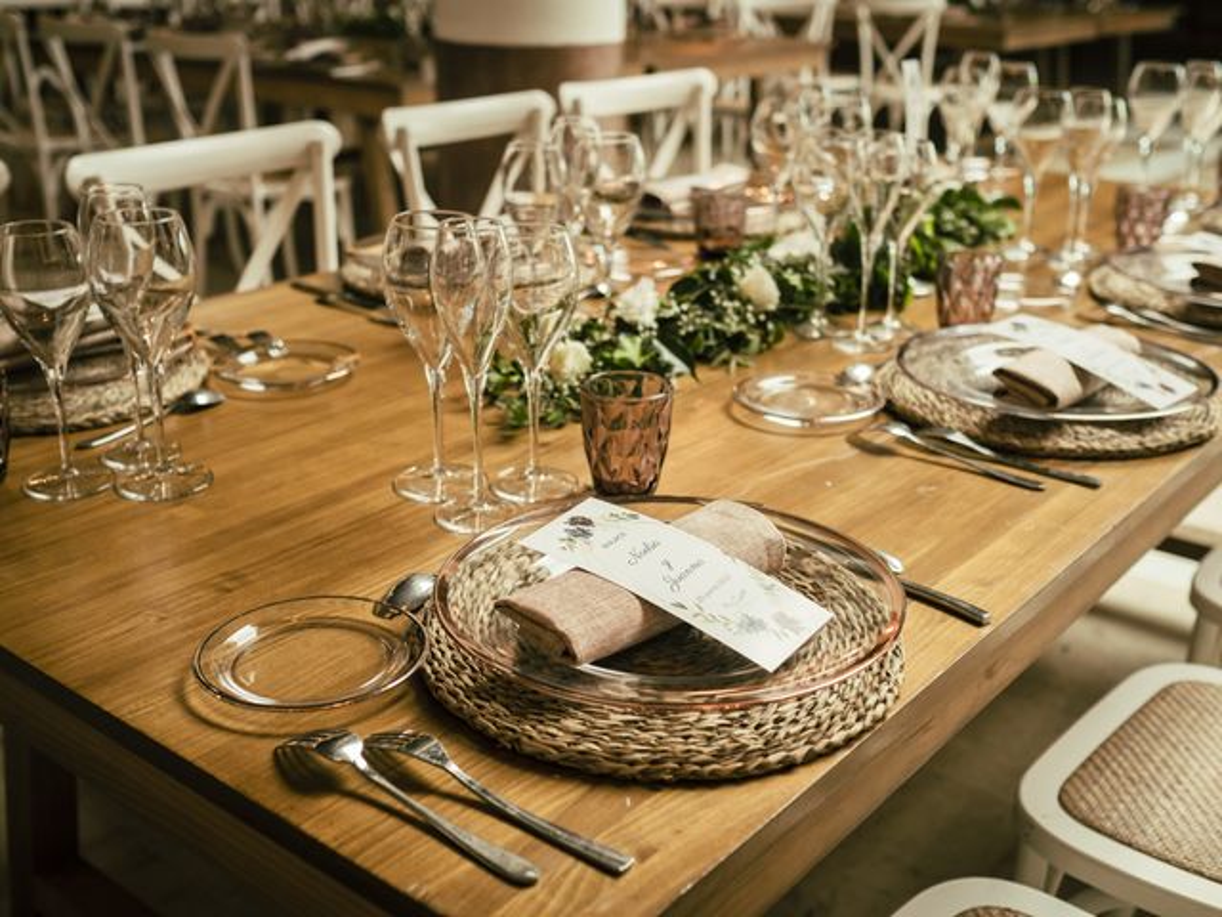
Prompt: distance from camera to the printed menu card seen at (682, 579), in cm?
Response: 144.4

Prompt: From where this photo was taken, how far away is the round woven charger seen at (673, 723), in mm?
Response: 1357

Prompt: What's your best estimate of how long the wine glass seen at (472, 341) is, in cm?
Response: 24.3

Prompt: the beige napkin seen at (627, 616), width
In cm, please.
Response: 5.8

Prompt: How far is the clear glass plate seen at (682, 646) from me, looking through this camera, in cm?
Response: 145.5

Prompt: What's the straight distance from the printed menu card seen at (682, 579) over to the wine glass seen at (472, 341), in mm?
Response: 323

